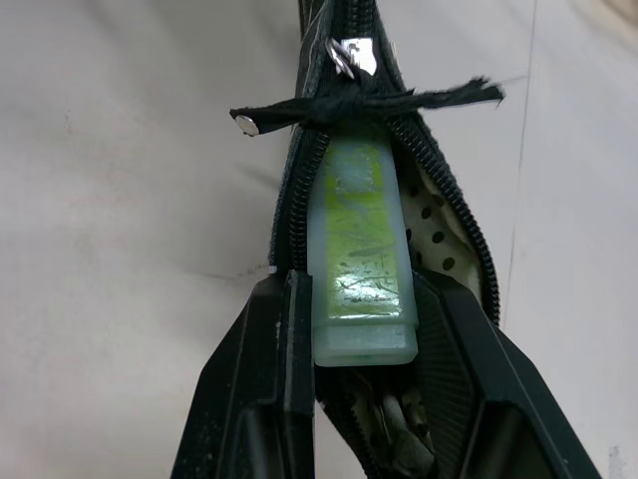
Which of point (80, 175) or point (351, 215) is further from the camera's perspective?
point (80, 175)

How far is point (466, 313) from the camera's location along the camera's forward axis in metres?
0.074

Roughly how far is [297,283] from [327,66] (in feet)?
0.176

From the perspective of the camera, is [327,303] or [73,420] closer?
[327,303]

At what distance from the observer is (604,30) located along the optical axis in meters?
0.402

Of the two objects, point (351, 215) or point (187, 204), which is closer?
point (351, 215)

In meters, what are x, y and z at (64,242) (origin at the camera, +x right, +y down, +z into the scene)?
(-0.101, 0.001, 0.158)

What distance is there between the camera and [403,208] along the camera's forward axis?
0.340ft

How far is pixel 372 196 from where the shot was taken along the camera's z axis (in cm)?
9.5

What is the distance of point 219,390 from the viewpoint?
6.2cm

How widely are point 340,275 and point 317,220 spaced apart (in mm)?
15

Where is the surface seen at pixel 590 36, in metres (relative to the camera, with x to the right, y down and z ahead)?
(0.274, -0.202, 0.388)

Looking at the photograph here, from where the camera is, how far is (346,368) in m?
0.095

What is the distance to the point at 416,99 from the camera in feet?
0.294

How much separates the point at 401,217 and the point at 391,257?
1.2 centimetres

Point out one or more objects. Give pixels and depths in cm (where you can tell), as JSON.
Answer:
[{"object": "highlighter", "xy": [361, 250], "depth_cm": 8.9}, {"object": "frayed black pull cord", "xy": [359, 103]}]

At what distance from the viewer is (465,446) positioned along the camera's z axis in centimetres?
6.4
